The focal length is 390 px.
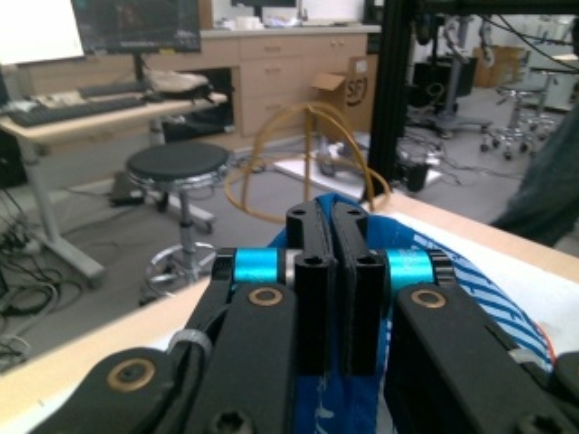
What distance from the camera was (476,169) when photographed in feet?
8.987

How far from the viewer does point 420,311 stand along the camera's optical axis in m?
0.068

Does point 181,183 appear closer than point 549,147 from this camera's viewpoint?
Yes

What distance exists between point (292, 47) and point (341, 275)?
125.11 inches

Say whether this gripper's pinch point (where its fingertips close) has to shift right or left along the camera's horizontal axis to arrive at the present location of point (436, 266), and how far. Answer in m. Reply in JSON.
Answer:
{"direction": "right", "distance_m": 0.024}

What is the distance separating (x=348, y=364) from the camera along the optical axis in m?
0.088

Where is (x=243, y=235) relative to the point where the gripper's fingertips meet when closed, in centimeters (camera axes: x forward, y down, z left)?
(177.4, 8.4, 23.0)

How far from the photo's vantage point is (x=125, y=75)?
230.2cm

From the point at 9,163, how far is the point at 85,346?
7.850 feet

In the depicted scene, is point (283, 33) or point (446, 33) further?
point (446, 33)

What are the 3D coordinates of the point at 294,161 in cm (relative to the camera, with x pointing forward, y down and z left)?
(272.8, -38.2, -3.1)

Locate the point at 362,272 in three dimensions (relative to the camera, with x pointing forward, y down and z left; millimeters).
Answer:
(82, 11, -15)

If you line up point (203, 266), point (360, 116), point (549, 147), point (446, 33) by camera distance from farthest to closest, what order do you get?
point (446, 33) → point (360, 116) → point (203, 266) → point (549, 147)

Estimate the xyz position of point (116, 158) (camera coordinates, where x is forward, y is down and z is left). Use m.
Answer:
(1.838, -0.277, 0.813)

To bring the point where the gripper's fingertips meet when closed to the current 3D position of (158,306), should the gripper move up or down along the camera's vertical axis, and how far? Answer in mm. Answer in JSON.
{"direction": "down", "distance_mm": 108}

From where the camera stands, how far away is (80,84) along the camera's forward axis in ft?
7.142

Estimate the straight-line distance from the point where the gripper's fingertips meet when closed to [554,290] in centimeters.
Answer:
54.8

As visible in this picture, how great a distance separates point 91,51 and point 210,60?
1.149 meters

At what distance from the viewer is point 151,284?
4.566 feet

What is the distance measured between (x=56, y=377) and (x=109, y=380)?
43.1 cm

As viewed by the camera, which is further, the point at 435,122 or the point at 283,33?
the point at 435,122

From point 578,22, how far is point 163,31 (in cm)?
151.7

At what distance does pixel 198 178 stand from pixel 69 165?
934 mm

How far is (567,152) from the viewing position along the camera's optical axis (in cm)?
117.8

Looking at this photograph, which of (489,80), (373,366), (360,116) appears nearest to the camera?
(373,366)

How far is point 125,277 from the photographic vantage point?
157.3 cm

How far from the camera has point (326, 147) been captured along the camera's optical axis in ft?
8.925
